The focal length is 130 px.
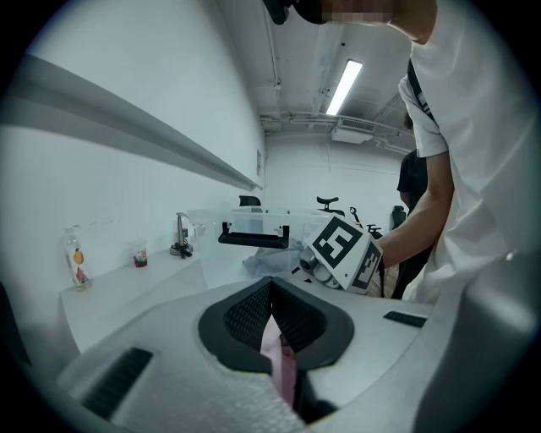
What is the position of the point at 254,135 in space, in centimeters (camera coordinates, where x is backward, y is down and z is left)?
(-211.3, -144.3, 27.9)

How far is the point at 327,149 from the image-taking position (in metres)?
2.915

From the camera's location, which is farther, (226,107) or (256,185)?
(256,185)

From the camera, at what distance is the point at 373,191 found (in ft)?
9.233

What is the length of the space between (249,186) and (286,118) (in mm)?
1783

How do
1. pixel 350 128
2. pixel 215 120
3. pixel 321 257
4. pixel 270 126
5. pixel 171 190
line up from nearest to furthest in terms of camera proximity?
1. pixel 321 257
2. pixel 171 190
3. pixel 215 120
4. pixel 350 128
5. pixel 270 126

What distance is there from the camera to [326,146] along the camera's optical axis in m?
2.911

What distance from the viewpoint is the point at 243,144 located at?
5.335 feet

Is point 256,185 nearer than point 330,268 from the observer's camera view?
No

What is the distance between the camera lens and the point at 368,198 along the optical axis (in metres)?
2.844

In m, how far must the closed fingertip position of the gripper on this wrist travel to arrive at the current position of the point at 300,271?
0.095

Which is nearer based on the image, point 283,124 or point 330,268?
point 330,268

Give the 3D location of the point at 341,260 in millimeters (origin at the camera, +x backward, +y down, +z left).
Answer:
(-123, 51, -79)

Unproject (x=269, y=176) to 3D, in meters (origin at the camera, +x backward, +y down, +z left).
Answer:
(-3.171, -0.974, 0.001)

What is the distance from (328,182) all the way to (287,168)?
1075 millimetres

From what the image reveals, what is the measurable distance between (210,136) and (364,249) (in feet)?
3.853

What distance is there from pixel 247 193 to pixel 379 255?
236.8cm

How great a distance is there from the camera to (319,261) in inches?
6.15

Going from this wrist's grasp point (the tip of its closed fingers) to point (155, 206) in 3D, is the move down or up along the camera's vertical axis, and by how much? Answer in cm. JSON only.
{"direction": "up", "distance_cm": 10.0}

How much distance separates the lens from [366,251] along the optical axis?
11.0cm

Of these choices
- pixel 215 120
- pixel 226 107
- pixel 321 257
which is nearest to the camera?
pixel 321 257

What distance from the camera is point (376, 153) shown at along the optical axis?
270.8cm

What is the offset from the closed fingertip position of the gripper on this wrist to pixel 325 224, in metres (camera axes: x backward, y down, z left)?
(-0.060, -0.039, -0.072)

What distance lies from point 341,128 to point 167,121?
3.155 metres

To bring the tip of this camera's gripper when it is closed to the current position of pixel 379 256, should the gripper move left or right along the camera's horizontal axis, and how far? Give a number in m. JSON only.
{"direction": "right", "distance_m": 0.129}

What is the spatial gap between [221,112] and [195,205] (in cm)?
91.3

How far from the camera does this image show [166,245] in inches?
27.95
